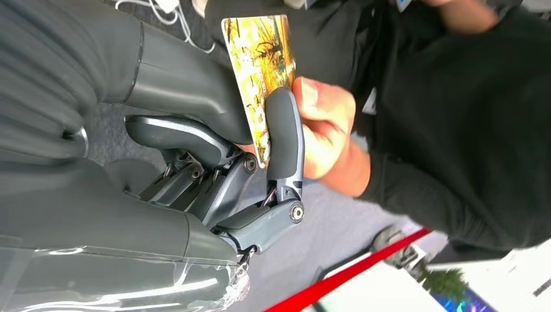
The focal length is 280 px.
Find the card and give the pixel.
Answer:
[260, 78]

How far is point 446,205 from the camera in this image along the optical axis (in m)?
0.438
